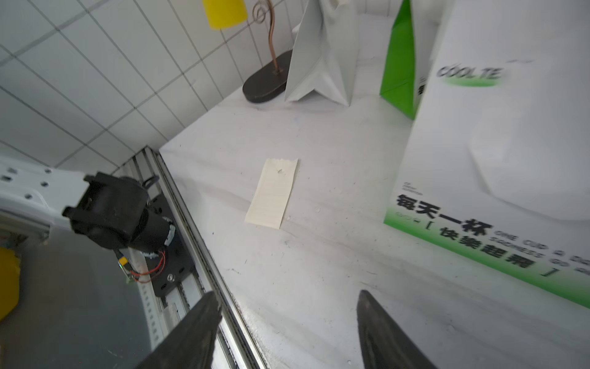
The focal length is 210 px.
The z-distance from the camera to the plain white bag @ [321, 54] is 38.2 cm.
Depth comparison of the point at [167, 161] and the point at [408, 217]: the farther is the point at [167, 161].
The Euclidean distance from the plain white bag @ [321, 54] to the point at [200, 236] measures 38.4 cm.
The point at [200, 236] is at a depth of 37.3 cm.
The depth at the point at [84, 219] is 26.1 cm.
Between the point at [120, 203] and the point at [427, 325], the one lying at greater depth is the point at [120, 203].
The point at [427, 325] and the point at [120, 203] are 41.0 cm apart.
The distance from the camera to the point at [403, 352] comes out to 6.1 cm.
